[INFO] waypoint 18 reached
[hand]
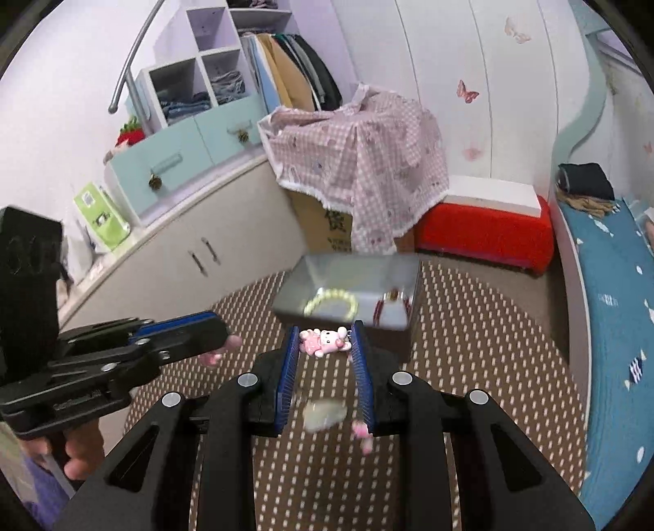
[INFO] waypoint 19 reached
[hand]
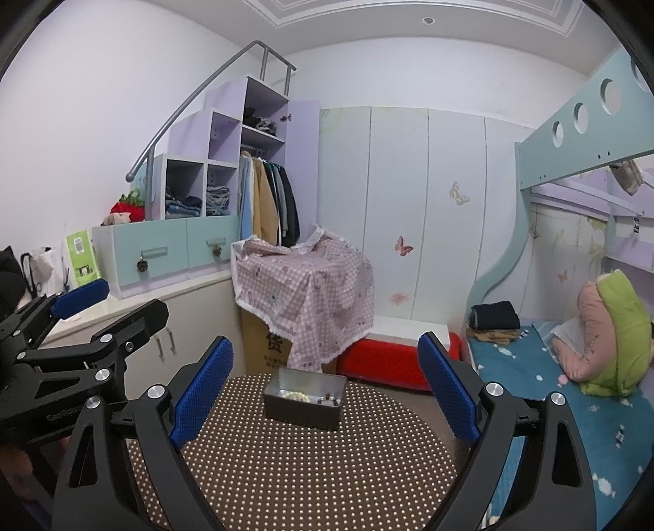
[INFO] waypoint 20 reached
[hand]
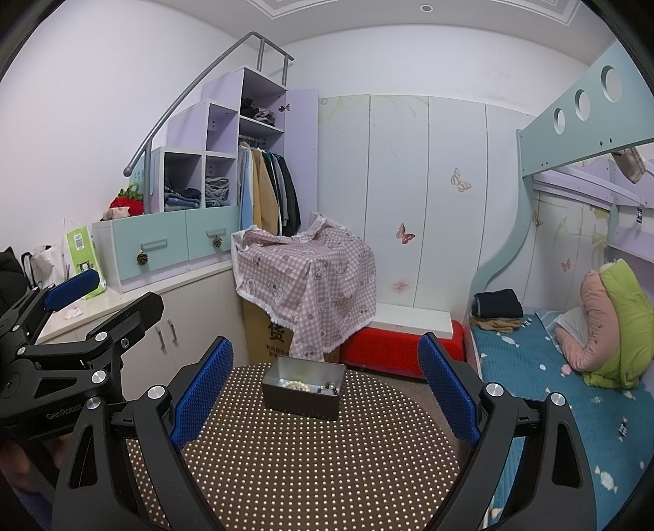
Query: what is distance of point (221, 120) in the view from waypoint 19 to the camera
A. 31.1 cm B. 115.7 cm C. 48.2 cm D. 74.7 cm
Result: B
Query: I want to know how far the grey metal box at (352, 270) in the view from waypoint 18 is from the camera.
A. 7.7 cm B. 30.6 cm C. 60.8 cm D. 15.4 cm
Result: B
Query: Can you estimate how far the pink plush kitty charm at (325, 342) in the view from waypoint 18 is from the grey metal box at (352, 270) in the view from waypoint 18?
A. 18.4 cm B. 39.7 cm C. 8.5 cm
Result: A
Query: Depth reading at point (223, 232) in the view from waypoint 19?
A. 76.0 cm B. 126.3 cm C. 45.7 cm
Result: B
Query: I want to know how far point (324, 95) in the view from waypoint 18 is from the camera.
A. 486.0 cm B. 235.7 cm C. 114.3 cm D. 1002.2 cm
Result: C
